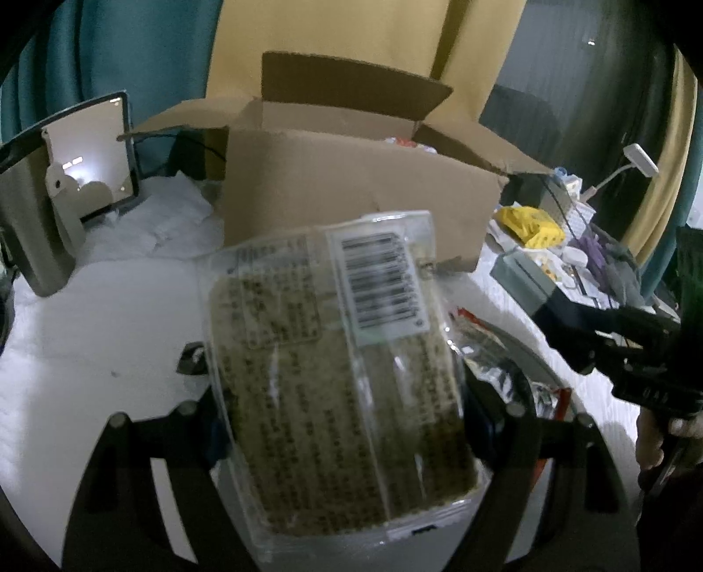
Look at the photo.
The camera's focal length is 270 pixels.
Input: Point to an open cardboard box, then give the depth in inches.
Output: (351,193), 7.9 inches
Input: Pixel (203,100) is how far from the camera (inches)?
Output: 10.4 inches
